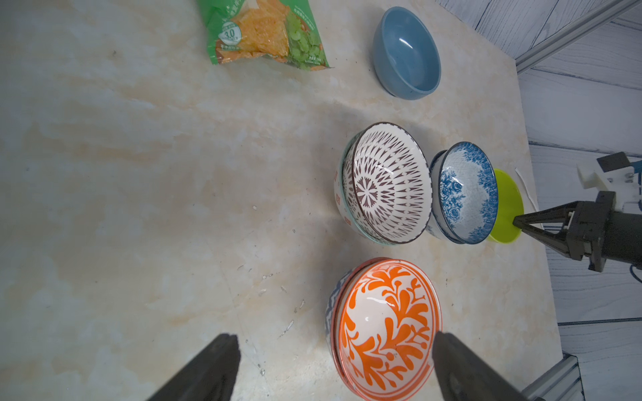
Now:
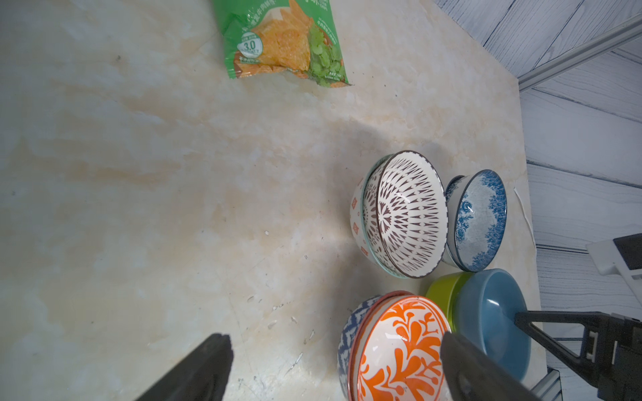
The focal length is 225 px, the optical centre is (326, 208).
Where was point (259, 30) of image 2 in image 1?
[237, 19]
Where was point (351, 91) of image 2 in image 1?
[334, 75]
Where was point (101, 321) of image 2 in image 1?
[104, 281]
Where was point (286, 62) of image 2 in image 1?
[265, 48]
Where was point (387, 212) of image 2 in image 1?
[373, 187]
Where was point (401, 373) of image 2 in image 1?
[392, 341]
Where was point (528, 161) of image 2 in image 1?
[530, 142]
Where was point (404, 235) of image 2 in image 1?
[391, 208]
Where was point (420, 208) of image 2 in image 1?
[406, 181]
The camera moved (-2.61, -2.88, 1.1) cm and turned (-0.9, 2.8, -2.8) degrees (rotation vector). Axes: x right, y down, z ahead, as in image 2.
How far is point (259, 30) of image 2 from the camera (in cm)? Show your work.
Same point in image 1: (237, 19)
Lens distortion: small, but non-square pixels can throw off triangulation
Depth: about 18.2 cm
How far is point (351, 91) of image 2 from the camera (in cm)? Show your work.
Same point in image 1: (334, 75)
Lens distortion: small, but non-square pixels can throw off triangulation
Depth: about 27.9 cm
